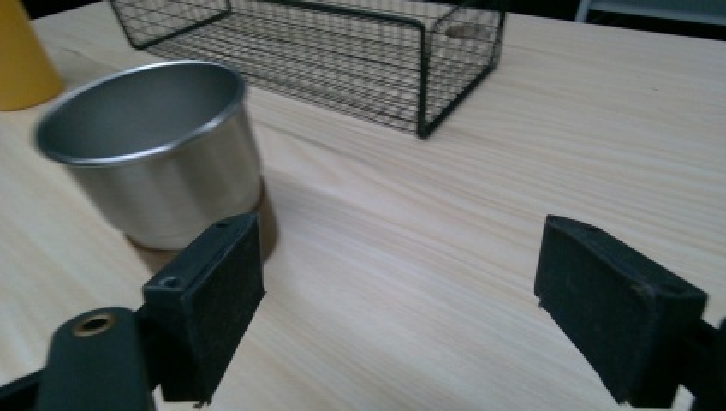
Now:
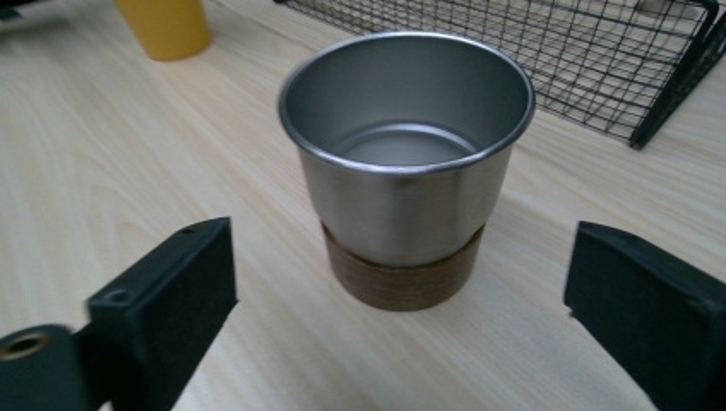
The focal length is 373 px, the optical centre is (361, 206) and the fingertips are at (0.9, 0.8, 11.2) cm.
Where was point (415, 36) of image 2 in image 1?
[163, 67]
